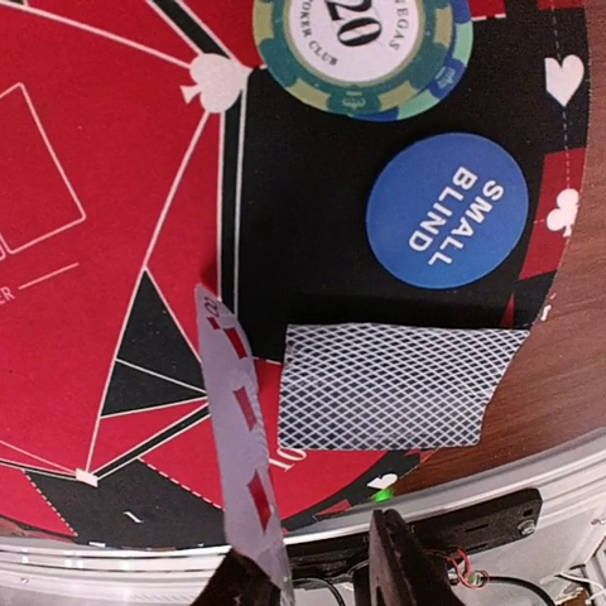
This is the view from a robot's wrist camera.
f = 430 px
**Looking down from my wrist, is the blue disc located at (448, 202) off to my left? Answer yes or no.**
No

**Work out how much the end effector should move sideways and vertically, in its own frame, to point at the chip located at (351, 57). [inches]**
Right by 0.2 inches, up by 4.0 inches

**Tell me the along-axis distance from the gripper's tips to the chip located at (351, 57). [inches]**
~1.0 inches

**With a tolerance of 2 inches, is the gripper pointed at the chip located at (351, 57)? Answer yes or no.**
No

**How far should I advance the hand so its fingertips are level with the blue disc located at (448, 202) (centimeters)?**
~5.1 centimeters

